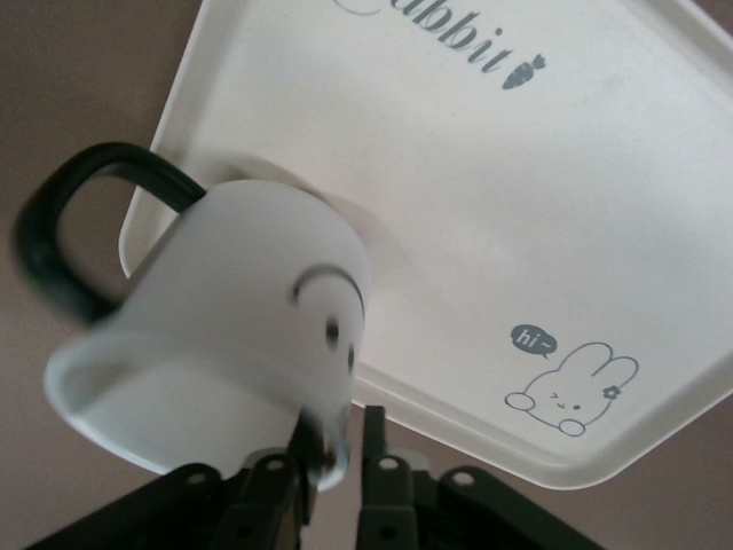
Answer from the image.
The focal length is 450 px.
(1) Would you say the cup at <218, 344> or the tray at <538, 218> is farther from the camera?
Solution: Looks like the tray.
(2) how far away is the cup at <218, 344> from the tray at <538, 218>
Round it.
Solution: About 0.15 metres, straight-line.
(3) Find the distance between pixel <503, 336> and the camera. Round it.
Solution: 0.23 metres.
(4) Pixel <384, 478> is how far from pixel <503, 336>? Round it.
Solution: Looks like 0.14 metres.
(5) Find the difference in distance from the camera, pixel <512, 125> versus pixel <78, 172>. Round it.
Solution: Close to 0.06 metres.
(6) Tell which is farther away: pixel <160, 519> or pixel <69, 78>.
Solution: Pixel <69, 78> sits farther back.
